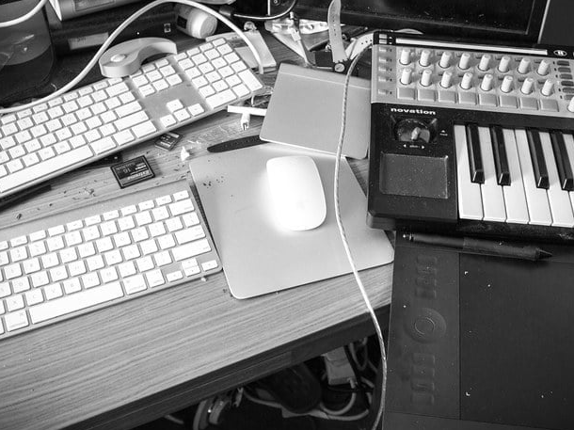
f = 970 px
Q: What would you say the width of the tablet stylus pen is? (in mm) Format: JSON
A: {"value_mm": 13}
Q: Need to know how long the tablet stylus pen is before moving on. (in mm) Format: JSON
A: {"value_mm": 145}
Q: Depth of the tablet stylus pen from the viewer? (in mm) Format: JSON
A: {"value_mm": 950}
Q: What's the spatial distance between the tablet stylus pen @ (481, 246) and the aluminum apple keyboard @ (80, 128)? (in mm) Format: JSON
A: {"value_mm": 439}
